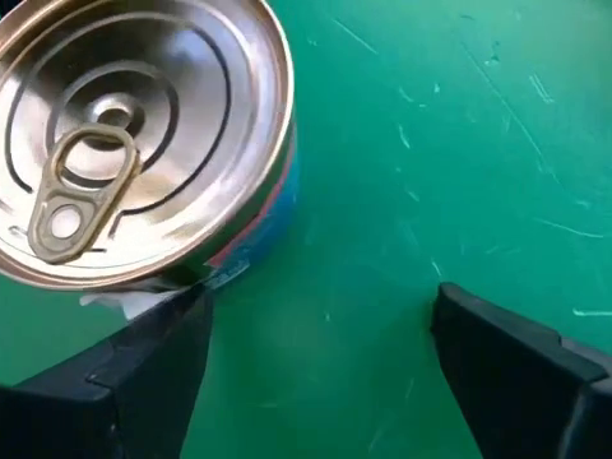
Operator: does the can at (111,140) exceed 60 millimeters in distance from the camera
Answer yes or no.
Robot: Yes.
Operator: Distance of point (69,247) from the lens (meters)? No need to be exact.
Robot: About 0.08 meters.
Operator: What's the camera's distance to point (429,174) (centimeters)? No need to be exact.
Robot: About 12 centimeters.
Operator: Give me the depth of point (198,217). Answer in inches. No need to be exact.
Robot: About 3 inches.
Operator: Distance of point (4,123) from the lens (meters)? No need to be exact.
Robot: About 0.10 meters.
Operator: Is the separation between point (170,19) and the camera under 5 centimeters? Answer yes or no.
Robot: No.
